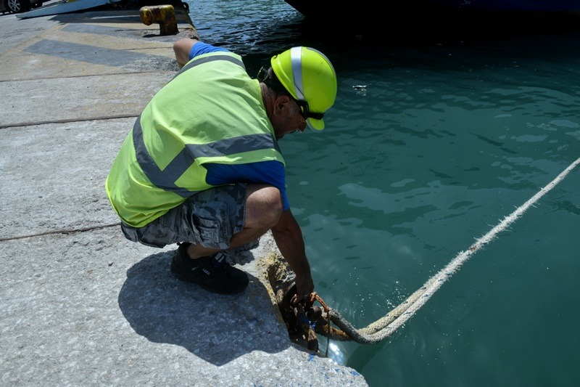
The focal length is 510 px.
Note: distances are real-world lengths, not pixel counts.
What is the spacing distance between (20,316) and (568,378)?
8.90 feet

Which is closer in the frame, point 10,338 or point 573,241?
point 10,338

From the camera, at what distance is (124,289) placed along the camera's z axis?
94.3 inches

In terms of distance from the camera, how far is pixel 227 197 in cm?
210

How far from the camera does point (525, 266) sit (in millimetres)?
3496

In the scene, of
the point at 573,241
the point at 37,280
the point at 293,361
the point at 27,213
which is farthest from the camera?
the point at 573,241

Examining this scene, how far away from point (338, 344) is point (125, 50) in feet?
18.2

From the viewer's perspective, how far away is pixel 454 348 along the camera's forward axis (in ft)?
9.36

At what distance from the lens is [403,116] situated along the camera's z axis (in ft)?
20.6

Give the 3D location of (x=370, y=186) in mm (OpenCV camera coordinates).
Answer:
(746, -60, 4676)

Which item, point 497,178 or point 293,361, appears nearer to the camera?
point 293,361

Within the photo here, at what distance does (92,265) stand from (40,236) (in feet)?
1.51

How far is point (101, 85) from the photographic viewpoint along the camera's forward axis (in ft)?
17.6

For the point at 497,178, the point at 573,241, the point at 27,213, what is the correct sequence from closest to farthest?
1. the point at 27,213
2. the point at 573,241
3. the point at 497,178

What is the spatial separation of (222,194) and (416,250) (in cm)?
207

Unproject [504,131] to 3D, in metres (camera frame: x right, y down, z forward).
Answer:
(2.41, -0.70, 5.71)

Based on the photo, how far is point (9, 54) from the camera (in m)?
7.17

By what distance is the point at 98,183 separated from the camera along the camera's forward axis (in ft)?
10.9

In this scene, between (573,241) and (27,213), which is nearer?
(27,213)

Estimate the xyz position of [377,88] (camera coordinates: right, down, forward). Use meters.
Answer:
(1.29, -1.55, 7.50)

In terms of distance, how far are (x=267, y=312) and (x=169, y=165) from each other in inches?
31.6

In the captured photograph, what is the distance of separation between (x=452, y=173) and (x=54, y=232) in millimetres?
3524

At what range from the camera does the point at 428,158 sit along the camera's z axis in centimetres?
514
